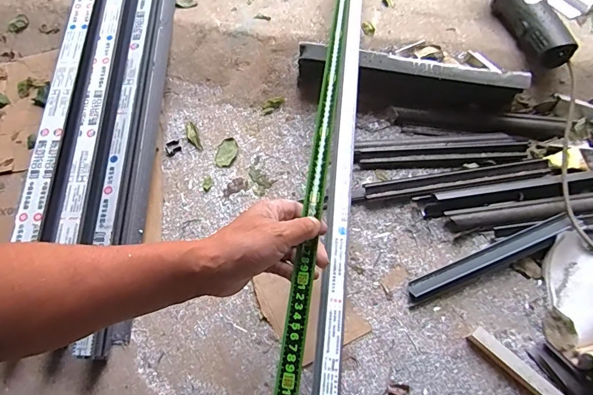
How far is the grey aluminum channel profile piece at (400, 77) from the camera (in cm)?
71.1
